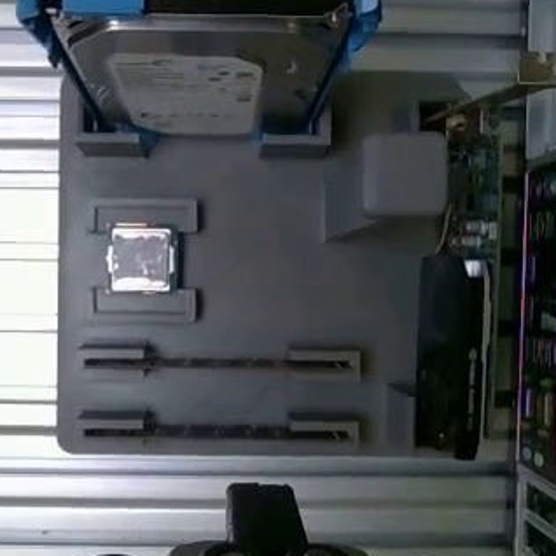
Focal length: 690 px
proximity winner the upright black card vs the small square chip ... the upright black card
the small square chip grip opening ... 3.5 centimeters
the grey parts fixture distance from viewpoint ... 36.9 centimeters
